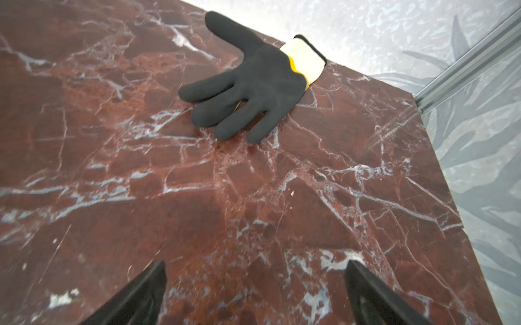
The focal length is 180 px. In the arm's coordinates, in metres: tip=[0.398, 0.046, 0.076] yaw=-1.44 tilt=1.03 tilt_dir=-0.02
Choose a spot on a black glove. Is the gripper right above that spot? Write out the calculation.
Black glove: pixel (253, 84)
Where the gripper would land: (235, 273)
Offset right in the picture ≈ 0.006 m
Offset up in the picture ≈ 0.190 m
Picture right, in the arm's axes = (cos(yaw), sin(yaw)) = (cos(-1.44), sin(-1.44)) = (0.130, -0.991)
Picture up, in the arm's axes = (-sin(yaw), cos(yaw)) = (0.991, 0.130)
Move = offset right * picture right + offset up * picture up = 0.006 * (0.130, -0.991) + 0.190 * (0.991, 0.130) = (0.189, 0.019) m
New position = tip + move = (0.398, 0.046) + (0.189, 0.019) = (0.587, 0.065) m
Distance to move = sqrt(0.189^2 + 0.019^2) = 0.190 m
Lined up (within 0.02 m)? 0.190 >= 0.02, so no
